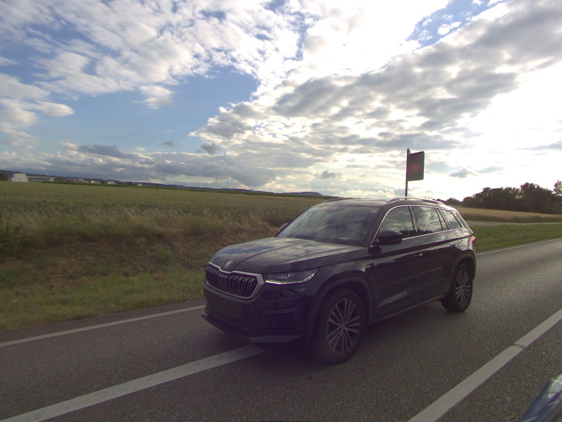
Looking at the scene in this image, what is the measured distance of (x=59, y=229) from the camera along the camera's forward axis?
28.5 ft

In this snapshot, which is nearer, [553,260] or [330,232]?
[330,232]

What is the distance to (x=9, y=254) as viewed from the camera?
7.68 m

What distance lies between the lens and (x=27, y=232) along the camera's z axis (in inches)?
319

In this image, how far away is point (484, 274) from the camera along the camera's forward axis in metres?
8.19

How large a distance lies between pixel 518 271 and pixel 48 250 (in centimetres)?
1131

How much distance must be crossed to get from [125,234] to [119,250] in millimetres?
556

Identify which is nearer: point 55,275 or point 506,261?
point 55,275

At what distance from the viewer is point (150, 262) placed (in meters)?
9.05

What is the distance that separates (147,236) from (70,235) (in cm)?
185

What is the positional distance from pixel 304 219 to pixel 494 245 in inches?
515

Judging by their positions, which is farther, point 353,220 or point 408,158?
point 408,158

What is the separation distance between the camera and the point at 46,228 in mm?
8454

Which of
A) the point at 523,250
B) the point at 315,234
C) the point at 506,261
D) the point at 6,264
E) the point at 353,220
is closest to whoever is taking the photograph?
the point at 315,234

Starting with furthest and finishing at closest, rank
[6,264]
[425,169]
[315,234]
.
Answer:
[425,169] > [6,264] > [315,234]

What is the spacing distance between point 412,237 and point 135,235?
25.9ft

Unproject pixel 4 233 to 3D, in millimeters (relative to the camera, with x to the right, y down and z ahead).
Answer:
(-6081, 476, 7718)

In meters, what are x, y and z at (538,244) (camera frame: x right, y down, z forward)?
(11.72, 1.45, 15.77)

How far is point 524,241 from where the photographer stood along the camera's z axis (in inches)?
664

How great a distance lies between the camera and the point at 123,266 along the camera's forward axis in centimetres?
861

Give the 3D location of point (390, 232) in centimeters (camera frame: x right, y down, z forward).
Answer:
(151, 29, 481)

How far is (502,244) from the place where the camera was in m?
15.0

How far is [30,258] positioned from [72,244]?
3.07 feet
